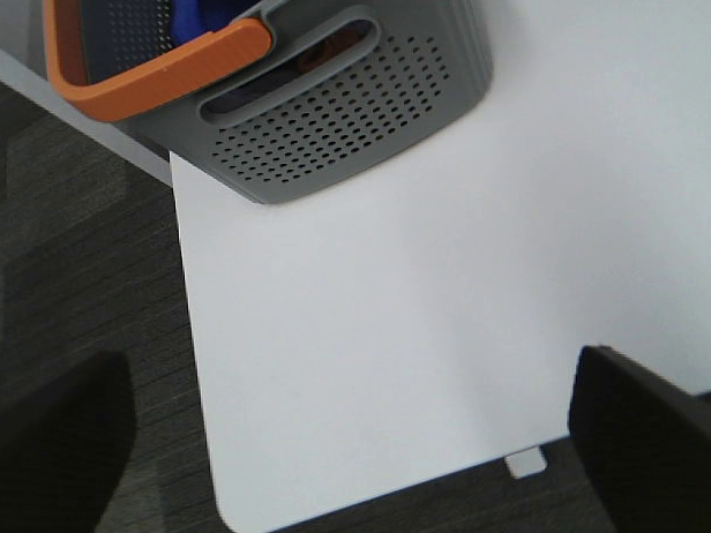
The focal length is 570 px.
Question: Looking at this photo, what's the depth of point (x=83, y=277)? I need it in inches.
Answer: 60.8 inches

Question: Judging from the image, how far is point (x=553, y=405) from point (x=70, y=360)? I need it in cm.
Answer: 141.7 centimetres

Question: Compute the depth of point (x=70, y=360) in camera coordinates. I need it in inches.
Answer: 58.2 inches

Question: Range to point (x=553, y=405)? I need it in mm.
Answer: 354 millimetres

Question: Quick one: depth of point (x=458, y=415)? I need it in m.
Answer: 0.375 metres

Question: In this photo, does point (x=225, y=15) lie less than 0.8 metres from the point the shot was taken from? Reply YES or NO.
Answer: YES

